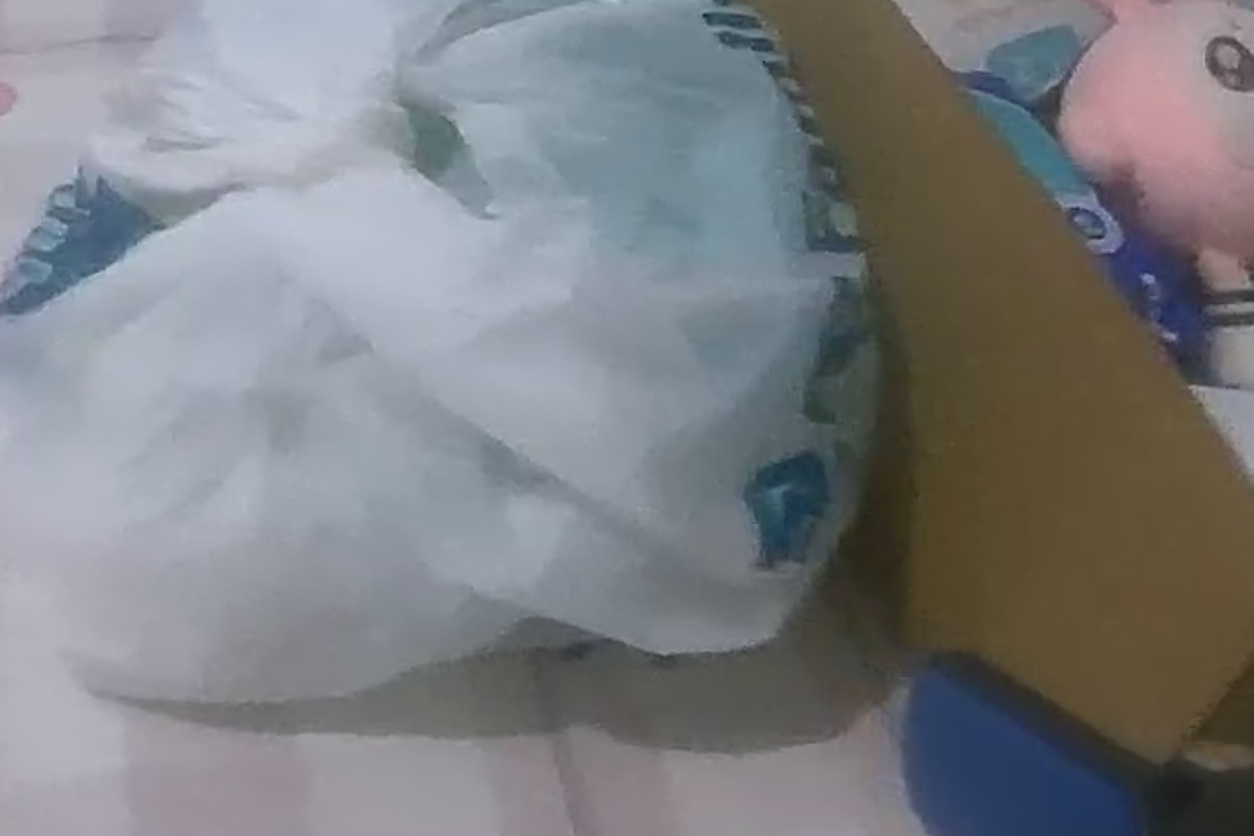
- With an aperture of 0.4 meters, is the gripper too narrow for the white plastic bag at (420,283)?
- no
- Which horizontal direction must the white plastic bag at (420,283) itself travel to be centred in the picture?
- right
